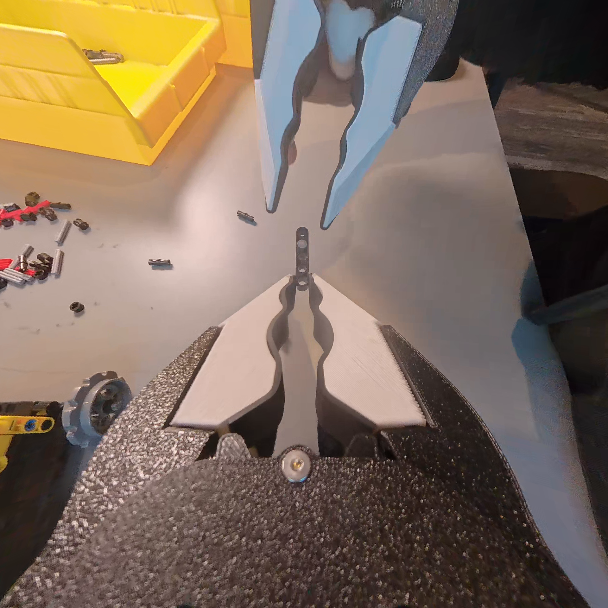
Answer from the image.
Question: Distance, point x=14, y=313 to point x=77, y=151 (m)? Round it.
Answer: 0.18 m

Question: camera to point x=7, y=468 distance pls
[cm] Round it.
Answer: 12 cm

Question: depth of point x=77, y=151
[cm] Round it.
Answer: 26 cm

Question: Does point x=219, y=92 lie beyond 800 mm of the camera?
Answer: No

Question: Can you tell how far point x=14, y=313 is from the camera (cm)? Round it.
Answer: 19 cm

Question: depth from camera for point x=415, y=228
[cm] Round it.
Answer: 24 cm

